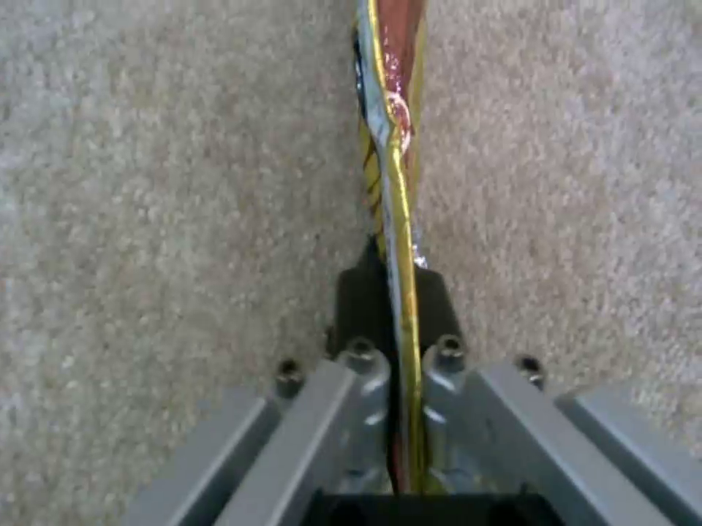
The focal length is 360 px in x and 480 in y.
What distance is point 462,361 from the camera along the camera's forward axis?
9.0 cm

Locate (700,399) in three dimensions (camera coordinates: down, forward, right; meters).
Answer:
(0.040, 0.141, 0.139)

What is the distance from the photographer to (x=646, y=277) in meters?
0.15

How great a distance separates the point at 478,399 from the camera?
3.18 inches

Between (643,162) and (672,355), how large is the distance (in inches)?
2.51

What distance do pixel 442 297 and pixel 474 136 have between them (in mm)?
62

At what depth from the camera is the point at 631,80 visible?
0.16 meters

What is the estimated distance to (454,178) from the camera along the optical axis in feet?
0.46

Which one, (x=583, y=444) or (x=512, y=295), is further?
(x=512, y=295)

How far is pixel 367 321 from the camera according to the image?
0.340 ft

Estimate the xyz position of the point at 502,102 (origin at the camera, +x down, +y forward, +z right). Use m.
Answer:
(-0.051, 0.149, 0.064)

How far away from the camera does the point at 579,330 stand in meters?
0.14

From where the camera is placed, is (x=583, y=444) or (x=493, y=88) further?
(x=493, y=88)

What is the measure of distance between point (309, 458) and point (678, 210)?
18.4 cm

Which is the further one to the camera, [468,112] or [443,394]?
[468,112]

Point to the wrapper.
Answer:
(395, 175)

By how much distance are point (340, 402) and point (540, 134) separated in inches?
5.02

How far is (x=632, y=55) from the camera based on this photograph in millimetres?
164
